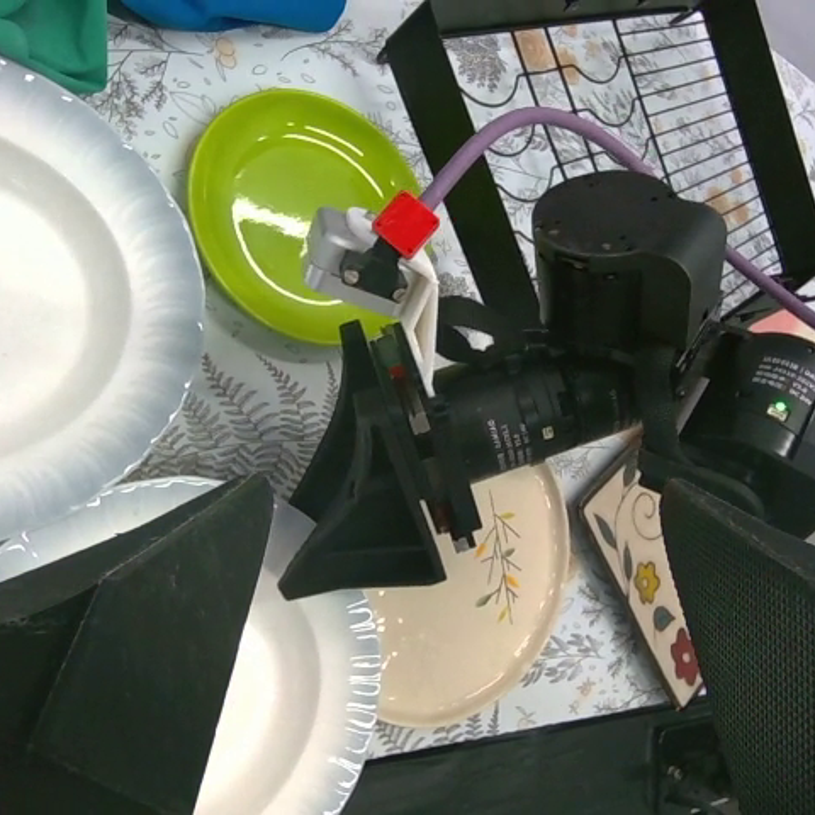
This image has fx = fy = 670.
lateral correction for the lime green plate at (286, 153) (meters; count left as positive): 0.106
approach-axis distance from fingertips to the lime green plate at (286, 153) (meters): 0.282
range to the cream plate at (464, 637) from gripper tips (meters): 0.311
